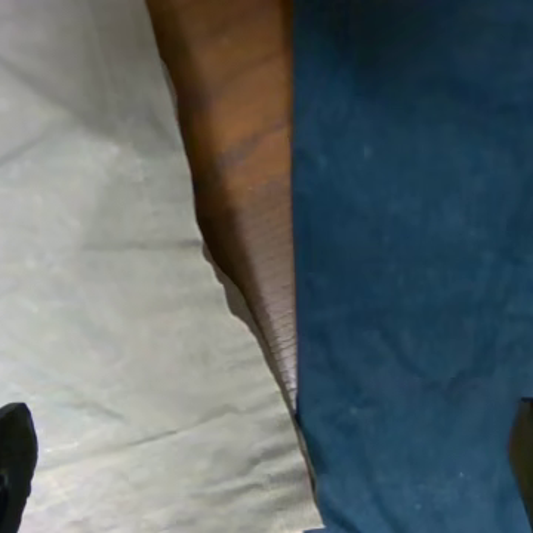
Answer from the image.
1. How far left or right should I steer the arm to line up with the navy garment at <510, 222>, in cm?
9.5 cm right
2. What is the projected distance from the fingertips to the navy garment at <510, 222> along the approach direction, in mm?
about 108 mm
